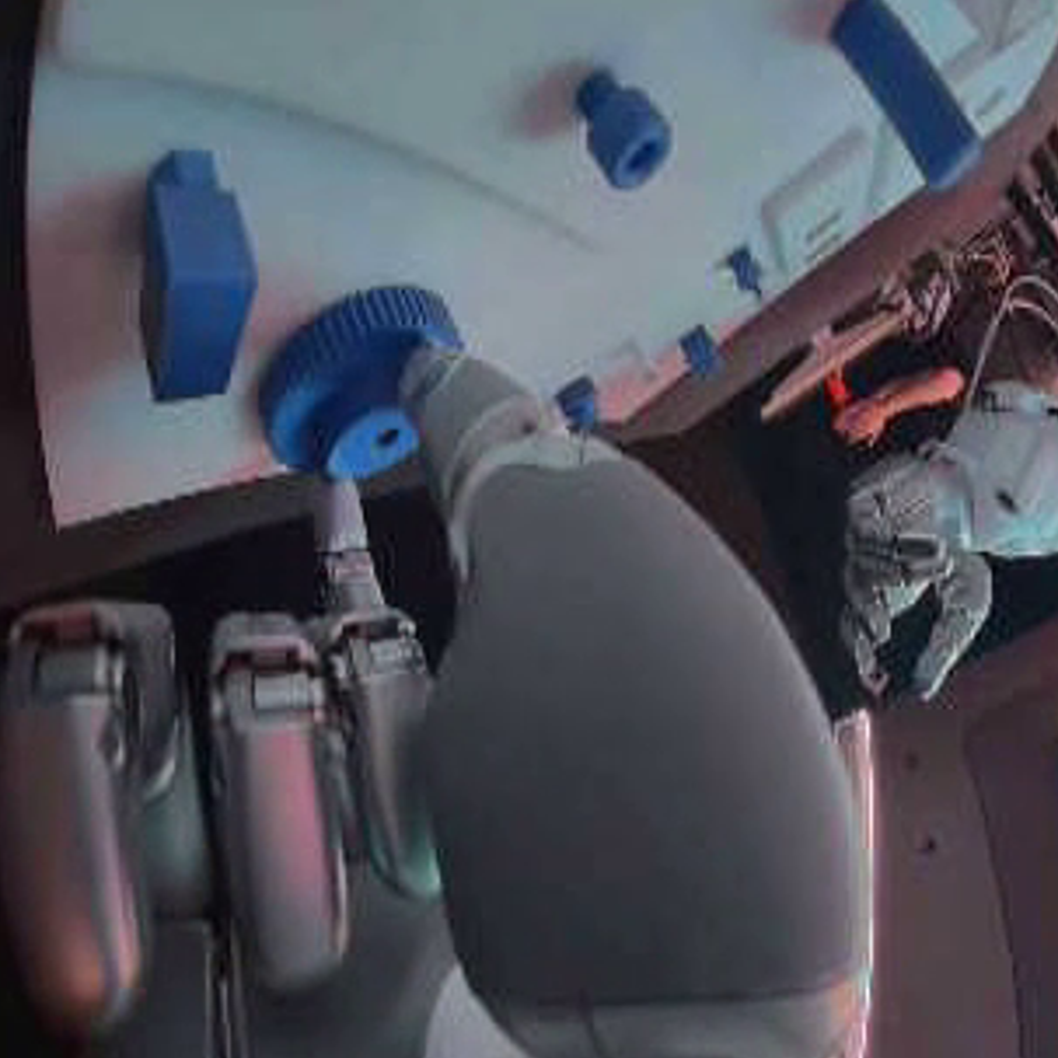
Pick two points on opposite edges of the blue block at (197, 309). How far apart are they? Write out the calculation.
True size ≈ 3.1 cm
Opposite edges: (197, 151), (197, 396)
Apparent size = 396 − 151 = 245 px
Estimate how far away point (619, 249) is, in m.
0.135
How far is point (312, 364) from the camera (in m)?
0.101
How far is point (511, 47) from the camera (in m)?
0.055
